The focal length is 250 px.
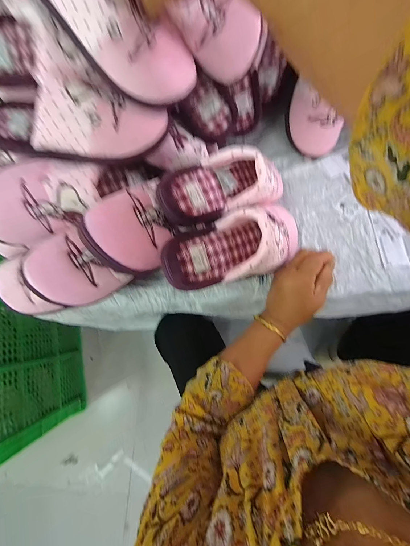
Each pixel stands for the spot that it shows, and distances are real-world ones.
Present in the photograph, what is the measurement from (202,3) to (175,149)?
5.97 inches

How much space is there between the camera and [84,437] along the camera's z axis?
83.9 cm

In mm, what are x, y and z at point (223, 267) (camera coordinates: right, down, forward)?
(25, -7, 341)

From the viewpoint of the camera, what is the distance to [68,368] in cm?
81.9

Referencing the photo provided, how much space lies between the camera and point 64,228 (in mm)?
331

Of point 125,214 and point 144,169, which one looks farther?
point 144,169

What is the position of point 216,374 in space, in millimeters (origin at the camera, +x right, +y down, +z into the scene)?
(16, 143, 354)

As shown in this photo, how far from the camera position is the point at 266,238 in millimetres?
314

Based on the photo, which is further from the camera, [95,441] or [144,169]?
[95,441]

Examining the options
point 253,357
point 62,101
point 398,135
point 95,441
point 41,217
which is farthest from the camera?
point 95,441

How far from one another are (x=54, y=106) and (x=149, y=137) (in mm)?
108

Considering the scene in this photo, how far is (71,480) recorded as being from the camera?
2.649 feet

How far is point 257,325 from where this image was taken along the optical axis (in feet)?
1.245

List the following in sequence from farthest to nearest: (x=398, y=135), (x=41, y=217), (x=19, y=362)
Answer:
(x=19, y=362) → (x=41, y=217) → (x=398, y=135)

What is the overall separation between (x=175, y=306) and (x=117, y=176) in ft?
0.748

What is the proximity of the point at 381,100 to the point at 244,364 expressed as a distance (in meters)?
0.325

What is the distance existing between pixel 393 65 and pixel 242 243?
238 mm

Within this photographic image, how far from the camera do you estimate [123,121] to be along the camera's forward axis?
1.008 ft

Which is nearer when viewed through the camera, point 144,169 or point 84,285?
point 84,285

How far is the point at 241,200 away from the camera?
346mm

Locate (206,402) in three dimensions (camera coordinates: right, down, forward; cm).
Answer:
(0.2, 17.2, 33.2)

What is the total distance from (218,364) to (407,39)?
1.171 feet

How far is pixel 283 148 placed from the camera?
47.0 cm
